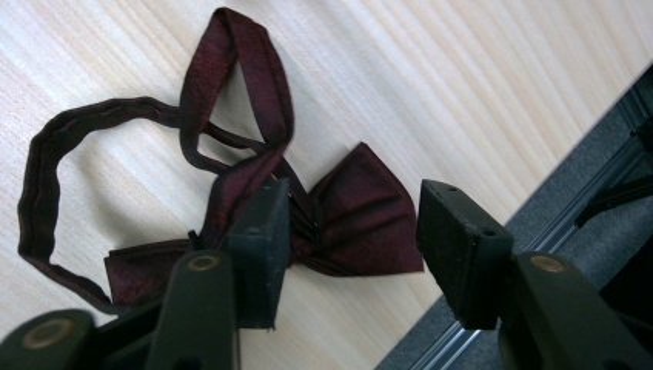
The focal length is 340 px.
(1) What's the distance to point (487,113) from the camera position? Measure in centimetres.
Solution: 16.8 centimetres
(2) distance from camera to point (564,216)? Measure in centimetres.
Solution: 103.3 centimetres
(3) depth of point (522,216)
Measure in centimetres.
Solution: 99.4 centimetres
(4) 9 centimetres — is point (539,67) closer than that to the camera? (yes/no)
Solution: No
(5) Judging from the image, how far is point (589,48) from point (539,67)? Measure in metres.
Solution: 0.035 metres
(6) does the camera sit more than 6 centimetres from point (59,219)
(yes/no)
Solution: Yes
